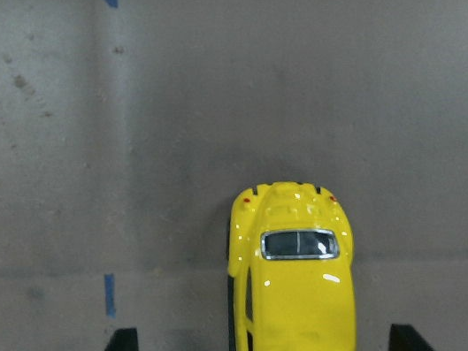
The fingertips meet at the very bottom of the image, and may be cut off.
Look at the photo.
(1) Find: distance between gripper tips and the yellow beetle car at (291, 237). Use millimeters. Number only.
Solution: 48
